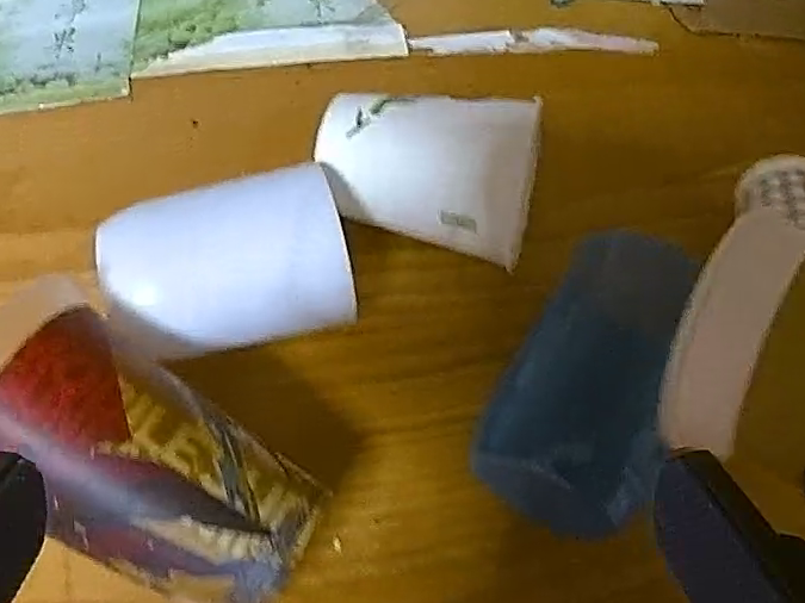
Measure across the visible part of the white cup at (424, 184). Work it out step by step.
True span ≈ 5.8 cm
Endpoints: (422, 239), (429, 95)
Span in the image = √((429 − 422)² + (239 − 95)²) = 144 px
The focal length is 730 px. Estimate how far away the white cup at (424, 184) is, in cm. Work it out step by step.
Distance from the camera = focal length × true span ÷ span in the image = 730 × 5.8 ÷ 144 = 29.4 cm
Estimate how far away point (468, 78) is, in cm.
38.3
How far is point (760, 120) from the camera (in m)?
0.38
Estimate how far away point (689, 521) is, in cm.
9.5
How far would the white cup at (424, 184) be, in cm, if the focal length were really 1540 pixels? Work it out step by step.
Distance from the camera = focal length × true span ÷ span in the image = 1540 × 5.8 ÷ 144 = 62.0 cm
